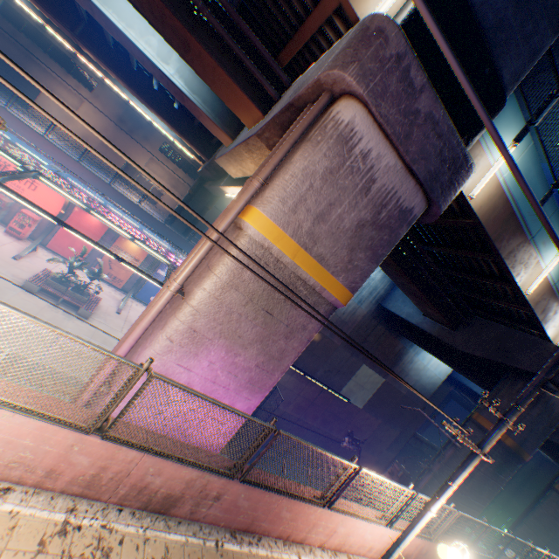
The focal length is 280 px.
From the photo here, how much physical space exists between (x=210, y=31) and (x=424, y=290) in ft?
41.6

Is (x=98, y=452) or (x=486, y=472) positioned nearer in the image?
(x=98, y=452)

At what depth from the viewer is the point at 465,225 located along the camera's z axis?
29.3 ft

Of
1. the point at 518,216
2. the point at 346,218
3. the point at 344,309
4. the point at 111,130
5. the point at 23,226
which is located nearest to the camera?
the point at 346,218

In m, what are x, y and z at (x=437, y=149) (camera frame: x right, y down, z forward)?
(3.44, -2.83, 6.10)

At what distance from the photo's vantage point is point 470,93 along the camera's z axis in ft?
4.88

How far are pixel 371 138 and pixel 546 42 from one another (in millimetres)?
5032

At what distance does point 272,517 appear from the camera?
5641 mm

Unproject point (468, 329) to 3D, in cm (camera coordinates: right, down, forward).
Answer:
(973, 258, 1438)

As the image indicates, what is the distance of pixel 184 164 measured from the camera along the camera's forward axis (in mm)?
42125

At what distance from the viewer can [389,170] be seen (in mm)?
5961

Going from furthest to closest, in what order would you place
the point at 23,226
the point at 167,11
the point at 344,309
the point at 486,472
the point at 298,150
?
the point at 23,226, the point at 344,309, the point at 486,472, the point at 167,11, the point at 298,150

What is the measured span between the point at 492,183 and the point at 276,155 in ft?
21.8

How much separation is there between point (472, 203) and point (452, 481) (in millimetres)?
7146

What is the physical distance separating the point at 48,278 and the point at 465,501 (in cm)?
2562

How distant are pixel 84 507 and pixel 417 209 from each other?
818 centimetres

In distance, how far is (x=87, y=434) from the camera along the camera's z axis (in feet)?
12.7

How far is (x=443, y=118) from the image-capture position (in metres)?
5.91

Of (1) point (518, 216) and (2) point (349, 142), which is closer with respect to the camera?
(2) point (349, 142)

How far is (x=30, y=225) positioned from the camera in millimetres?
20641

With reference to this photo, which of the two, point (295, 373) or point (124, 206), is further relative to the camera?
point (124, 206)

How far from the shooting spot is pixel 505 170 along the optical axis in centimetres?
800

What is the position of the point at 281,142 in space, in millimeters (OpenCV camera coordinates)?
(47, -2950, 6031)
